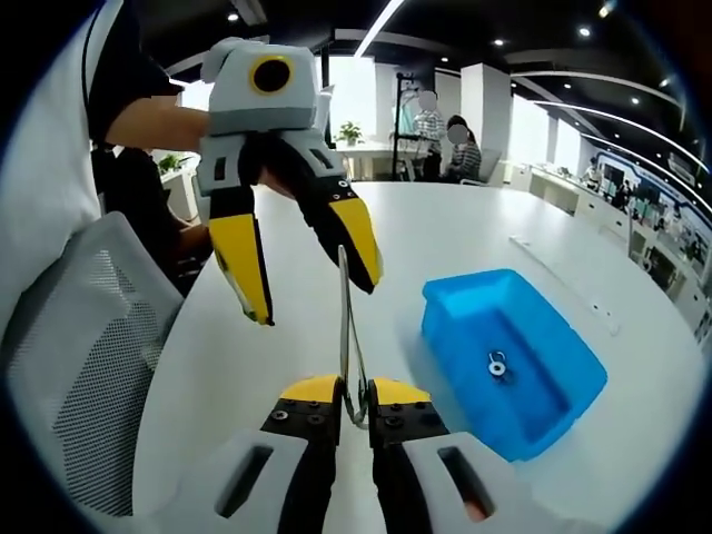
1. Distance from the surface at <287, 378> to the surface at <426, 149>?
2443 millimeters.
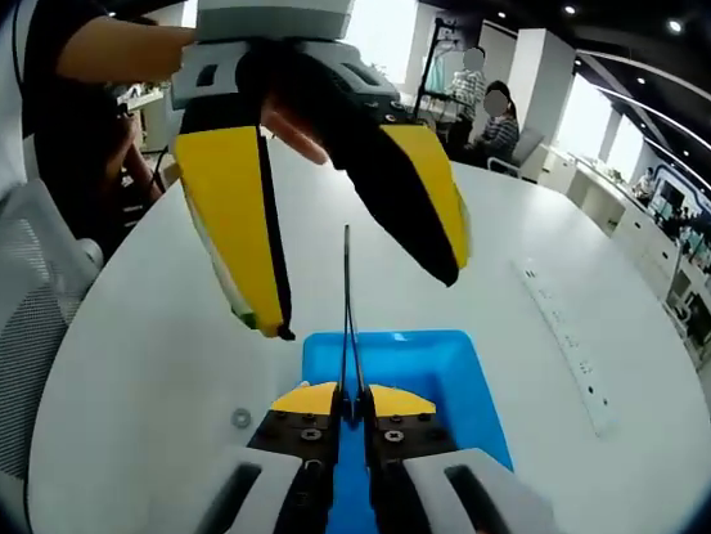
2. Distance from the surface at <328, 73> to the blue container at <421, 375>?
214 millimeters.
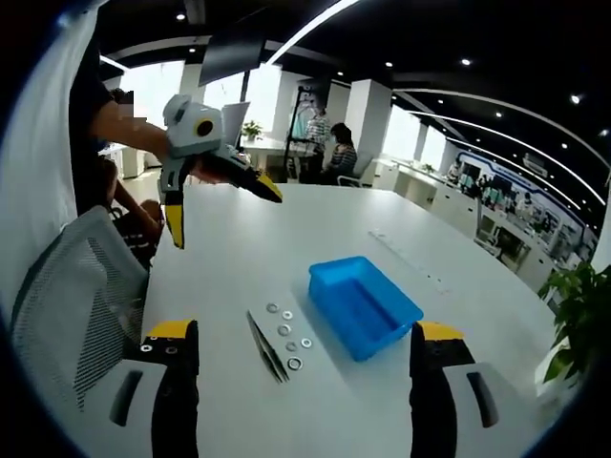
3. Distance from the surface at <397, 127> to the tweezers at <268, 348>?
5675 millimeters.
